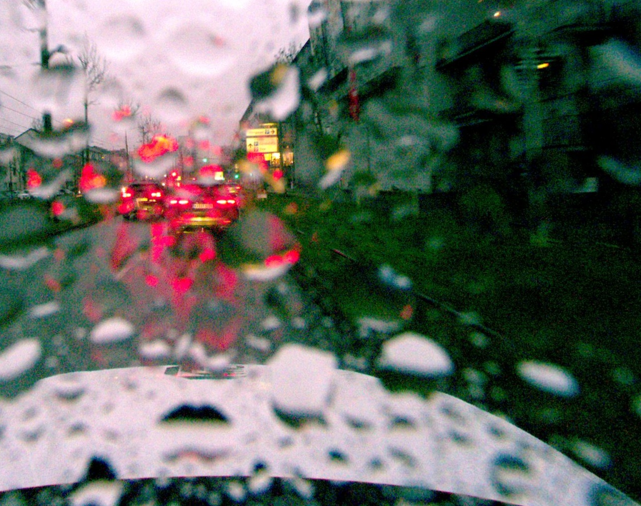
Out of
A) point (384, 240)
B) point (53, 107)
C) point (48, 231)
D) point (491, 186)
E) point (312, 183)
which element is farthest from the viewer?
point (312, 183)

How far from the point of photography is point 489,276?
7.41 meters

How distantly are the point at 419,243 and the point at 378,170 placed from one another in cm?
3346

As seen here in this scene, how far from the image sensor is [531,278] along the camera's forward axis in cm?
698

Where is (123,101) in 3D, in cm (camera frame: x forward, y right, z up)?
(3336, -1467, 1102)

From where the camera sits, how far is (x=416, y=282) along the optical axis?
6.66m

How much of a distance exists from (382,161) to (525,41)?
33.2 m

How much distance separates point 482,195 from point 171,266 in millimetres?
17386

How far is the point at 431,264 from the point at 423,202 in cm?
1734

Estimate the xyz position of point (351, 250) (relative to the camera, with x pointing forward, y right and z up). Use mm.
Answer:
(9662, 481, 75)

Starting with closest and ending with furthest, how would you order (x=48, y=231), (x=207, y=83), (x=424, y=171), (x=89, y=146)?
(x=48, y=231)
(x=89, y=146)
(x=207, y=83)
(x=424, y=171)

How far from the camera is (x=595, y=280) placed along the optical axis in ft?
22.9

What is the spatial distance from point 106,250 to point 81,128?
13814 mm

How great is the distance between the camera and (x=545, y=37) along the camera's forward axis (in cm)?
932

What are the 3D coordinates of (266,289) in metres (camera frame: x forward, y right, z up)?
(31.68, -3.65, -2.28)

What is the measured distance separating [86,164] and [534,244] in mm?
19214

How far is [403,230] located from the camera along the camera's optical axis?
40.6 ft

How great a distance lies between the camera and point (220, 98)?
96.7ft

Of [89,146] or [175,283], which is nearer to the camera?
[175,283]

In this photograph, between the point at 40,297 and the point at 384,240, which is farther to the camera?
the point at 384,240

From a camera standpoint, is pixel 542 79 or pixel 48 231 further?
pixel 542 79

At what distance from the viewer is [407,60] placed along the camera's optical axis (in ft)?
46.7

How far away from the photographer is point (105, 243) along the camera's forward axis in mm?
11331
